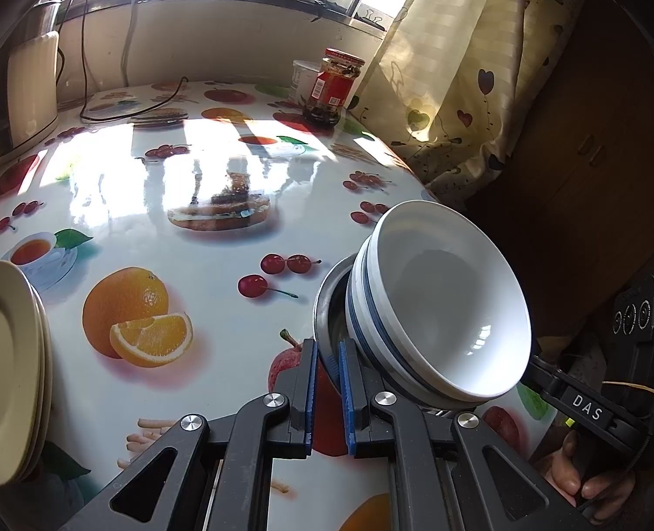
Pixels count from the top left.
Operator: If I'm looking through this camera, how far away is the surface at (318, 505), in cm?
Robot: 10.3
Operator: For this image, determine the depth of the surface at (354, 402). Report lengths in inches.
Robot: 2.9
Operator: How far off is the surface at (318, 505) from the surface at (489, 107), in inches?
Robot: 28.3
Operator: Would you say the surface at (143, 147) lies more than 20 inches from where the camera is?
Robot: no
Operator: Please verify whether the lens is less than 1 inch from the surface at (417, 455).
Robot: no
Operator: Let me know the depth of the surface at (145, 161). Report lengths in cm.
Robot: 21.7
